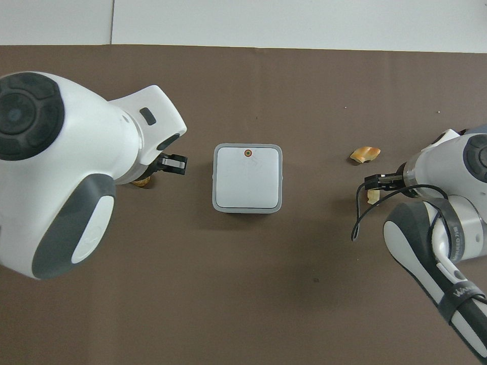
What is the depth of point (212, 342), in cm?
82.4
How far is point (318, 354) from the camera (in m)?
0.824
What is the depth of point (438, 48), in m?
0.935
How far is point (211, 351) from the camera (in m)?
0.824
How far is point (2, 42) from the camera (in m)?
0.933
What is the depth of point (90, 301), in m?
0.823
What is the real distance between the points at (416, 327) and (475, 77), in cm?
66.4
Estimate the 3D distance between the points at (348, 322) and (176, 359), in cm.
41.8
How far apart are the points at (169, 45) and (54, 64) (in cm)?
30.8
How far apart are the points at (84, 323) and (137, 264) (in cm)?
17.6
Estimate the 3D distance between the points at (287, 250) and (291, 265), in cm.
3.7
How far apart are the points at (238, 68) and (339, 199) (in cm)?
43.4
